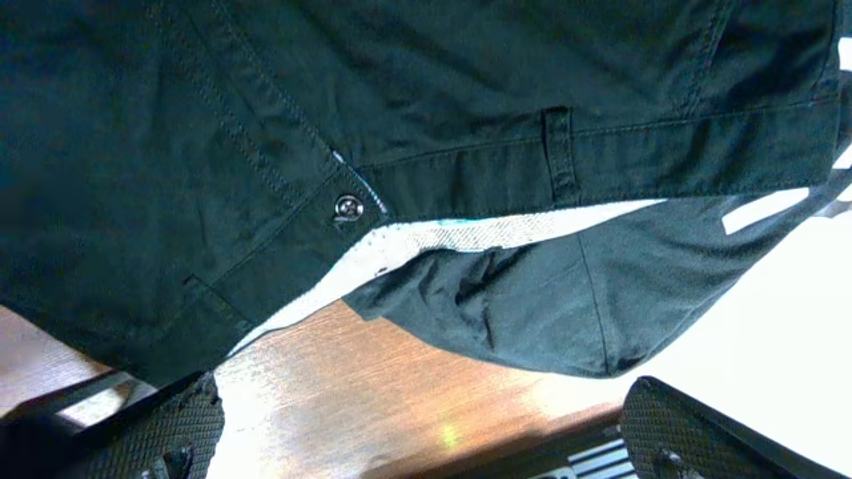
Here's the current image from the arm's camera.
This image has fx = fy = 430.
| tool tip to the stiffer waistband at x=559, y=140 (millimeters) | 170 |
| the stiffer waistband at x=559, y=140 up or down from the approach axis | up |
